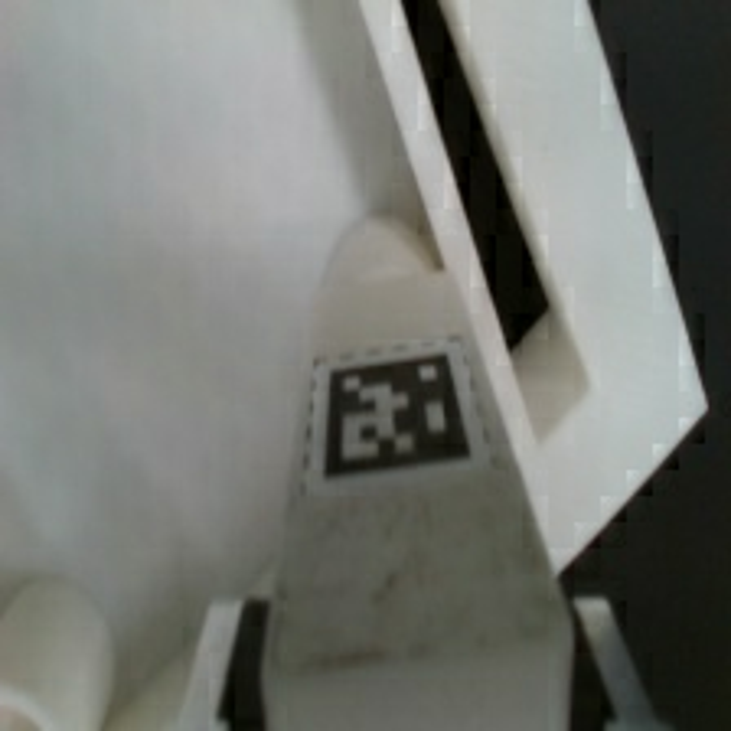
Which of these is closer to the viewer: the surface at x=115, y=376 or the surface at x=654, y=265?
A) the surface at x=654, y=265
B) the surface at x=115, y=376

A)

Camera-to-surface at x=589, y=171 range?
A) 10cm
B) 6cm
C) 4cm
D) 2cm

A)

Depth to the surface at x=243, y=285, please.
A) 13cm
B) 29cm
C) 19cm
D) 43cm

A)

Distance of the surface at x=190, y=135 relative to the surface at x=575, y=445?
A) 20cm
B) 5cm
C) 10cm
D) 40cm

C)

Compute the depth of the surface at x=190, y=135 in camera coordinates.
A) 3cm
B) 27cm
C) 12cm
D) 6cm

C)

